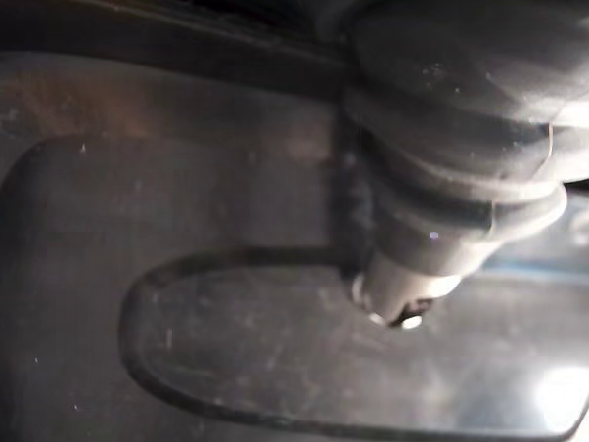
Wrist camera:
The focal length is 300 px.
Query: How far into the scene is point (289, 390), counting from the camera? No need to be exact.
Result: Approximately 118 millimetres.
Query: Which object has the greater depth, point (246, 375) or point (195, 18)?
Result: Point (246, 375) sits farther back.
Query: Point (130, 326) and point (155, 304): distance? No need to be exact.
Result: I'd say 13 millimetres.
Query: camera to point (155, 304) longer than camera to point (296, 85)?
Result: yes
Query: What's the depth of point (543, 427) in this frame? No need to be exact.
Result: The camera is 126 millimetres from point (543, 427).
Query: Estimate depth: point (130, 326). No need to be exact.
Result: 114 millimetres or so.
